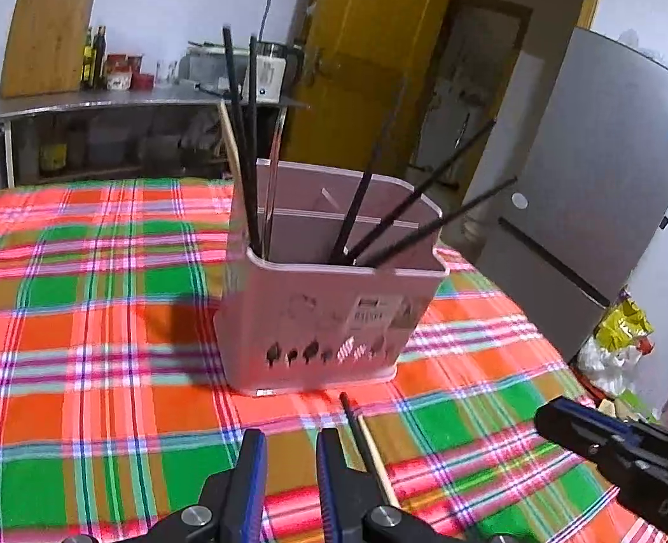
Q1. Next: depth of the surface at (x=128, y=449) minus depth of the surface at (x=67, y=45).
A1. About -835 mm.

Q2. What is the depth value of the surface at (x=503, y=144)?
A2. About 2802 mm.

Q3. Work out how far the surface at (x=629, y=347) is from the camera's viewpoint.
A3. About 1088 mm.

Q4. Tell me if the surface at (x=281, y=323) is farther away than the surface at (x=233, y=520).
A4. Yes.

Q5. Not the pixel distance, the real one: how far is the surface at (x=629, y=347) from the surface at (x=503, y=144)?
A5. About 2141 mm.

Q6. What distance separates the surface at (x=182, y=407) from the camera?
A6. About 236 mm.

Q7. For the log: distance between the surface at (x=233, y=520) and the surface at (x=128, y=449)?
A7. About 172 mm.

